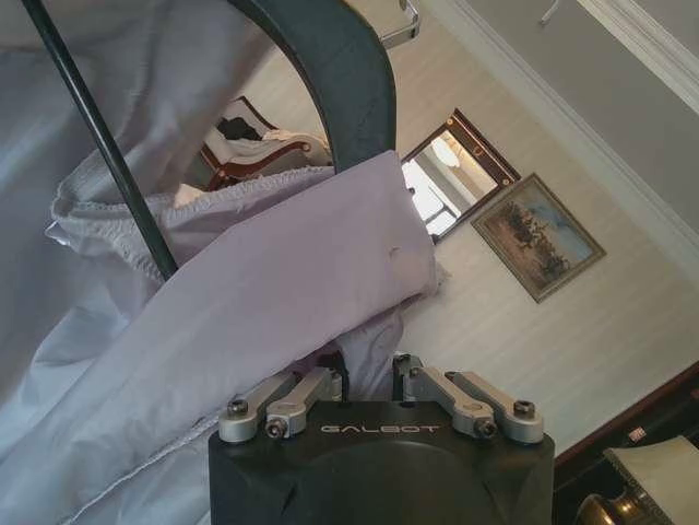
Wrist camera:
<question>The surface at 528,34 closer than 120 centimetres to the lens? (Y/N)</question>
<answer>N</answer>
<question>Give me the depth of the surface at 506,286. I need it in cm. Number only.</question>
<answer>335.9</answer>
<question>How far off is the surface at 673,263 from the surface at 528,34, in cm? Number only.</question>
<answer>196.7</answer>
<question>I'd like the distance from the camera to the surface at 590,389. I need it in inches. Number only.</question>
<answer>125.8</answer>
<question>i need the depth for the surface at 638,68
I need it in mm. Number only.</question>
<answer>2347</answer>
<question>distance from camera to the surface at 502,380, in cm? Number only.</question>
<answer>331.9</answer>
